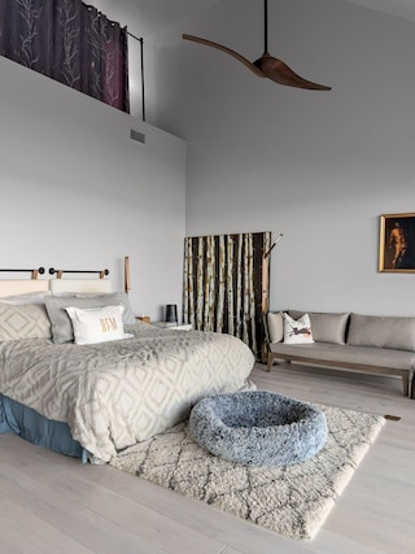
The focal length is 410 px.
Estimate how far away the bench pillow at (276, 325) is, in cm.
488.3
